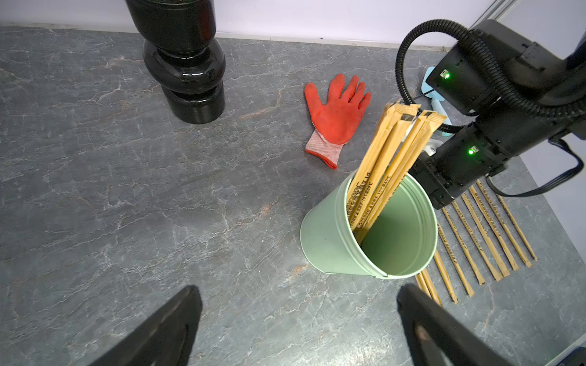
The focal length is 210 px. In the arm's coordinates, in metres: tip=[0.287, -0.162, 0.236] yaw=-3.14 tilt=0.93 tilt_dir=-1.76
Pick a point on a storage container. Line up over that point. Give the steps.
Storage container: at (333, 241)
Spot straight below the gripper: (256, 286)
Error right in the image ≈ 0.064 m
Error up in the image ≈ 0.042 m
Image right, in the arm's axes = (cos(yaw), sin(yaw)) = (cos(-3.14), sin(-3.14)) = (-1.000, -0.002)
Image up, in the arm's axes = (-sin(yaw), cos(yaw)) = (0.002, -1.000)
Move = error right × image right + error up × image up = 0.064 × (-1.000, -0.002) + 0.042 × (0.002, -1.000) = (-0.064, -0.042) m
New position = tip + move = (0.287, -0.162) + (-0.064, -0.042) = (0.223, -0.204) m
Distance to move = √((-0.064)² + (-0.042)²) = 0.077 m
Lined up already (within 0.02 m)? 0.077 ≥ 0.02, so no
